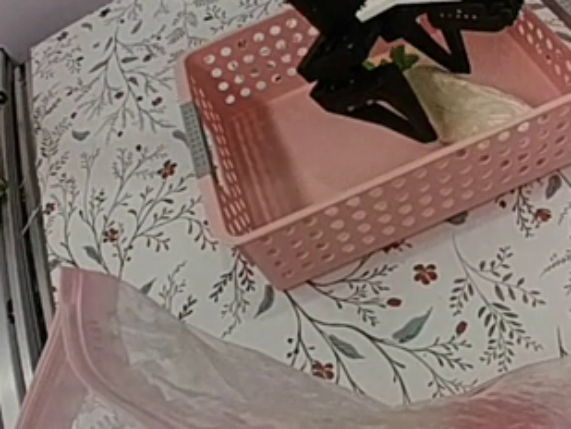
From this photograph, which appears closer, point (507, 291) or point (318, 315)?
point (507, 291)

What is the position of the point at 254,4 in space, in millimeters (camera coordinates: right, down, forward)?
(-38, -230, 668)

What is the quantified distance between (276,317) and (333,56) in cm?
18.2

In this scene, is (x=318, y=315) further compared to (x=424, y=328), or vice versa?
(x=318, y=315)

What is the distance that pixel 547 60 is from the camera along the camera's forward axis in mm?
465

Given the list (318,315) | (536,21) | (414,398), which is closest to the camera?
(414,398)

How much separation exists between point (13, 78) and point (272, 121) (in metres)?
0.419

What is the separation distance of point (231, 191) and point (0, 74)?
492 millimetres

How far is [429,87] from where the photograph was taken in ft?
1.450

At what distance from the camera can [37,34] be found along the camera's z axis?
82.5 centimetres

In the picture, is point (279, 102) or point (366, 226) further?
point (279, 102)

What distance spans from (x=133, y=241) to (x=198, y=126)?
12.8 cm

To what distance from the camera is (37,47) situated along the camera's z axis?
778 millimetres

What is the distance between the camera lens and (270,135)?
532 millimetres

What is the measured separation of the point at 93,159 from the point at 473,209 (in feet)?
1.200

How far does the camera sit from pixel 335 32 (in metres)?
0.390

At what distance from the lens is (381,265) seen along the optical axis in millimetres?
434

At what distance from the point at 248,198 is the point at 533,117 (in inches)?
8.89

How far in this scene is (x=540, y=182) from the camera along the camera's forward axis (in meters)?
0.430

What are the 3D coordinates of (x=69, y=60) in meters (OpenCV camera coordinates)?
(-0.267, -0.186, 0.728)

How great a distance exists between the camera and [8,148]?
66.1cm

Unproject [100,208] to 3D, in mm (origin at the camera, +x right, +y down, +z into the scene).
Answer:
(-168, -6, 556)

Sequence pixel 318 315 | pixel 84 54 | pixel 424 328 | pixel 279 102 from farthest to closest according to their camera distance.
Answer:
1. pixel 84 54
2. pixel 279 102
3. pixel 318 315
4. pixel 424 328
